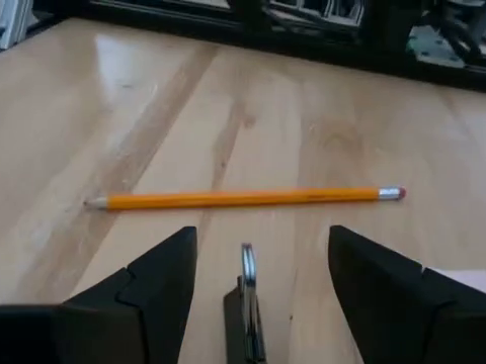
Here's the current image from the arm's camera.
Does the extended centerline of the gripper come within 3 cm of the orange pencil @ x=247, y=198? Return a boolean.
true
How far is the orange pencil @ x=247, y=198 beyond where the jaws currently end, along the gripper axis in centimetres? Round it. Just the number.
8
